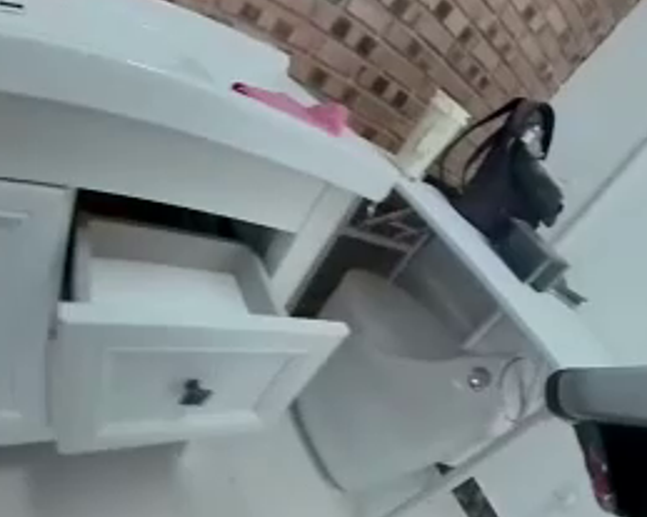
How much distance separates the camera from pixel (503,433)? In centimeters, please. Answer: 67.9 cm
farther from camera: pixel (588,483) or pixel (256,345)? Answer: pixel (588,483)
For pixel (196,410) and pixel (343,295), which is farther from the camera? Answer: pixel (343,295)
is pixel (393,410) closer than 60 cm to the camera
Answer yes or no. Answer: no
